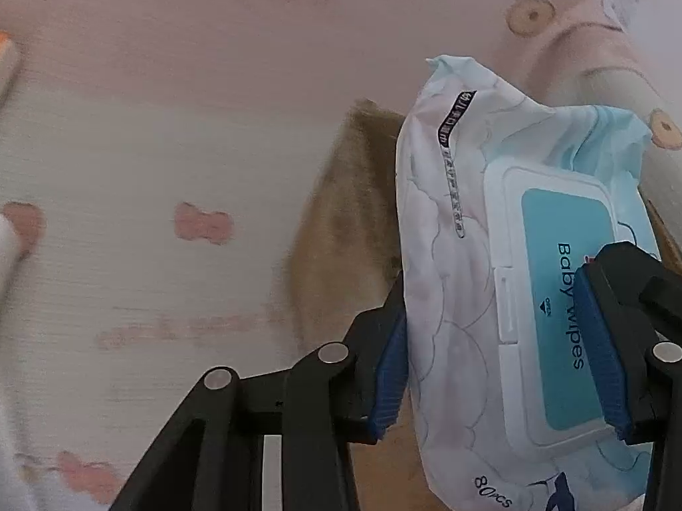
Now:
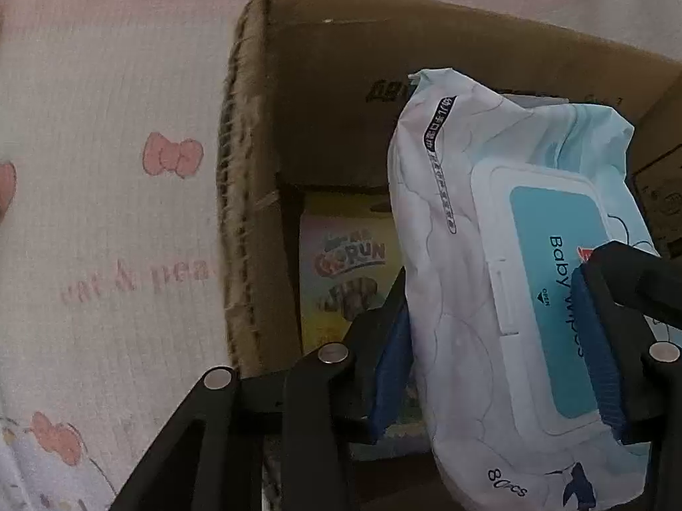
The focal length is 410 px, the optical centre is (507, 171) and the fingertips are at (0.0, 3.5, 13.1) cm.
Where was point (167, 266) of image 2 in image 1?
[204, 320]
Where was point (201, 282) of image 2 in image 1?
[237, 335]
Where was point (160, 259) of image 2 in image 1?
[195, 313]
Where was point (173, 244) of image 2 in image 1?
[207, 301]
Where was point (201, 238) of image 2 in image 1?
[234, 297]
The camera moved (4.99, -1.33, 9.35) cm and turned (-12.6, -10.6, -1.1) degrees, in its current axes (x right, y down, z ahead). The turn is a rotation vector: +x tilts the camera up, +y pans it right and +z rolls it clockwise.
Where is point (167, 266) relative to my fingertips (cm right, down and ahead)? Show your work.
Match in image 1: (204, 320)
Lens distortion: too large to triangulate
Depth by eye ~ 21.2 cm
Right of the camera ~ -24.3 cm
Down from the camera ~ 6.9 cm
Offset = (right, down, depth) - fingertips = (-24.3, 6.9, 21.2) - (0.0, 3.5, 13.1) = (-24.3, 3.4, 8.1) cm
Between the fingers? no
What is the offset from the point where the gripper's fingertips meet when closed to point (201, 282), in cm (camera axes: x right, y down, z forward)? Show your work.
Match in image 1: (237, 335)
Lens distortion: too large to triangulate
Depth by eye ~ 22.3 cm
Right of the camera ~ -21.7 cm
Down from the camera ~ 7.9 cm
Offset = (right, down, depth) - fingertips = (-21.7, 7.9, 22.3) - (0.0, 3.5, 13.1) = (-21.7, 4.4, 9.2) cm
Between the fingers? no
